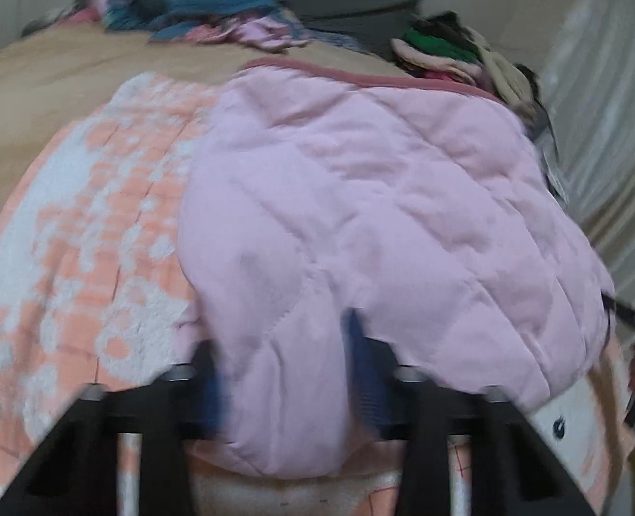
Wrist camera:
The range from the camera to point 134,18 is 694 millimetres.
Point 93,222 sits 195 millimetres from the camera.
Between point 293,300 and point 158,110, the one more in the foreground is point 293,300.
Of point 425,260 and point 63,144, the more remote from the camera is point 63,144.
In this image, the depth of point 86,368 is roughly 129 millimetres.
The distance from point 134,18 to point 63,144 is 998 millimetres.
